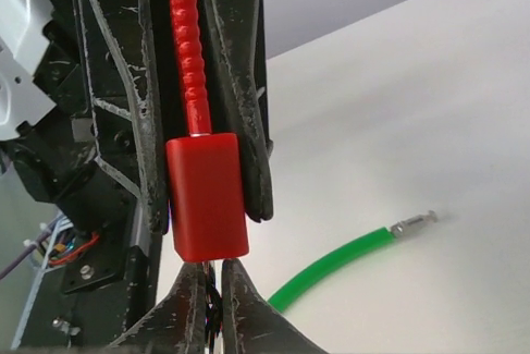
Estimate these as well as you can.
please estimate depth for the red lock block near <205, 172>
Roughly 11.1 cm.
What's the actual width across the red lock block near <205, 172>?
Roughly 1.7 cm.
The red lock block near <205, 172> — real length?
Roughly 2.9 cm.
